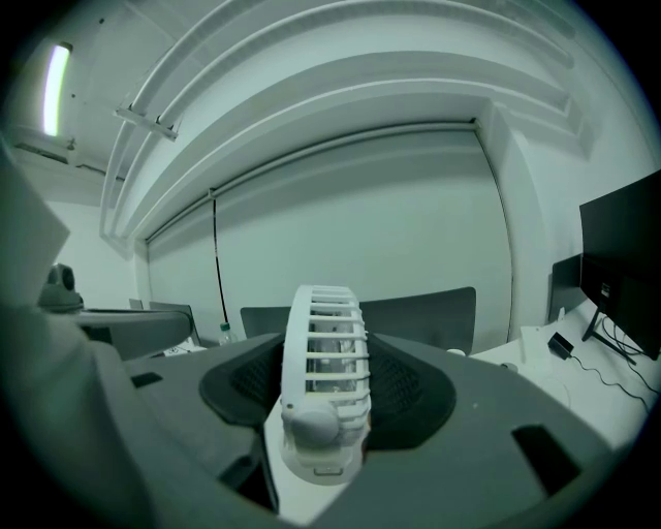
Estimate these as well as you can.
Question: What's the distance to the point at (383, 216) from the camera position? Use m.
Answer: 0.680

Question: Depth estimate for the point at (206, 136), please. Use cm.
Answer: 66.2

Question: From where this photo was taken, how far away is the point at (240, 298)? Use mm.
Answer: 913

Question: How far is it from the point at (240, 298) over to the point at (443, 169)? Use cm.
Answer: 135.8

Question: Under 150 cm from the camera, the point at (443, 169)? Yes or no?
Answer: yes

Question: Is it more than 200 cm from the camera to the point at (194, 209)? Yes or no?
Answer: no

